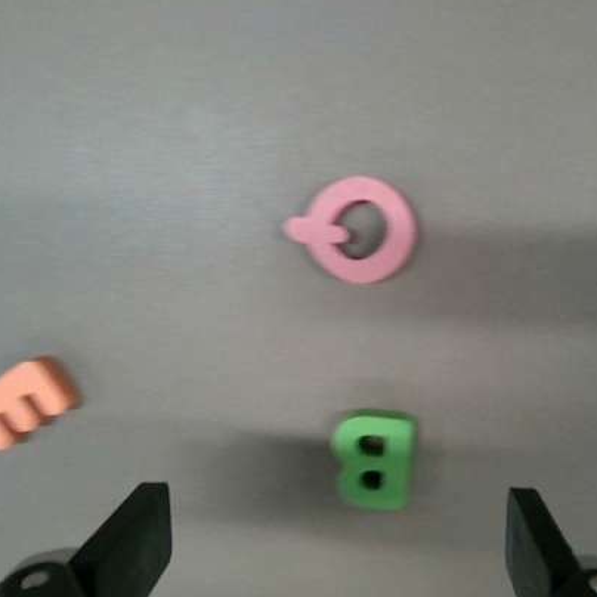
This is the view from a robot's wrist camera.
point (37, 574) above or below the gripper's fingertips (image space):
Below.
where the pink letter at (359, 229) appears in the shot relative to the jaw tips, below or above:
Above.
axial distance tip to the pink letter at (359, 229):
2.7 cm.
